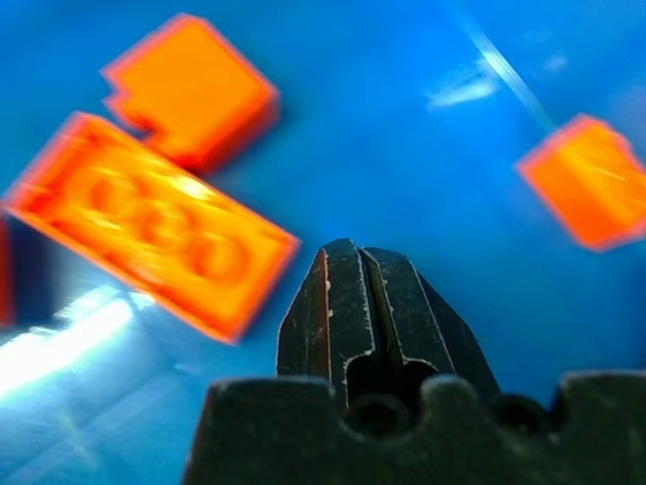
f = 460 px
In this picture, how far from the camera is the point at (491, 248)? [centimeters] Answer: 12.9 centimeters
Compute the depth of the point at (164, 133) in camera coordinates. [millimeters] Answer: 113 millimeters
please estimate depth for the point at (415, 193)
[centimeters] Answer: 13.1 centimeters
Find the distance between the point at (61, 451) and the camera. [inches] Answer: 4.4 inches
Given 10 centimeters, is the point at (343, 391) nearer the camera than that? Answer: yes
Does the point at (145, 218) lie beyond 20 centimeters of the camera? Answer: no
